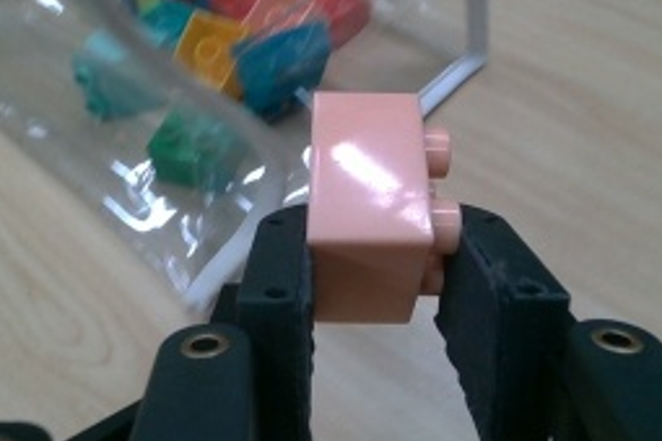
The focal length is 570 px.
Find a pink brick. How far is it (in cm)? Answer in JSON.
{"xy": [372, 208], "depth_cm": 8.7}
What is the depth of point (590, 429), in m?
0.061
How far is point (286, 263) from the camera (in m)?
0.080
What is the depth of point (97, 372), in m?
0.188
